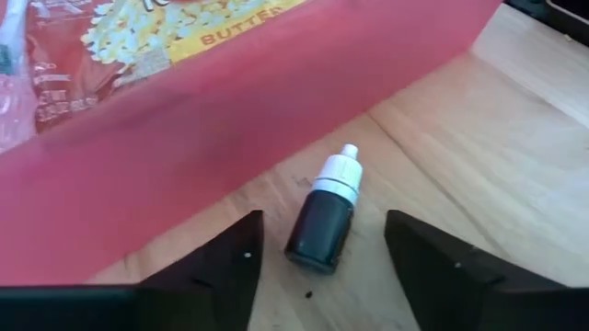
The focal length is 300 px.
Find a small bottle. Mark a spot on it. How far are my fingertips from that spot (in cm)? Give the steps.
Where the fingertips would meet: pixel (324, 220), depth: about 11.0 cm
Small bottle: pixel (324, 221), depth: about 9.7 cm
Forward = object depth - fingertip depth = 9.7 - 11.0 = -1.3 cm
Right of the fingertips: about -0.1 cm
Down from the fingertips: about -0.2 cm
Distance = sqrt(forward^2 + right^2 + down^2) = sqrt((-1.3)^2 + (-0.1)^2 + (-0.2)^2) = 1.3 cm
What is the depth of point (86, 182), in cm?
7.1
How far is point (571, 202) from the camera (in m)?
0.106
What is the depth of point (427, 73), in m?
0.138
